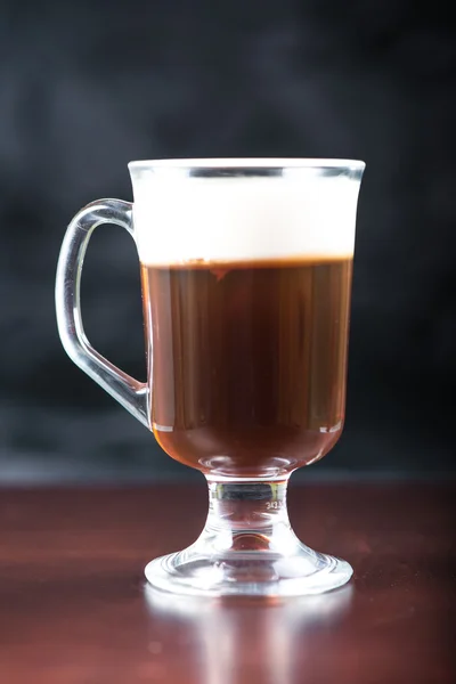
Can the hand, opened 3.8 inches, get around the irish coffee?
Answer:
yes
Measure the width of the glass mug from the image.
Answer:
3.5 inches
What is the longest dimension of the glass foot at column 247, row 551?
Answer:
2.6 inches
How far does the glass mug extend at its longest?
Answer:
5.5 inches
What's the real length of the glass rim, longest dimension?
Answer:
2.9 inches
How far from the camera would you say the glass mug is?
Answer:
25.7 inches
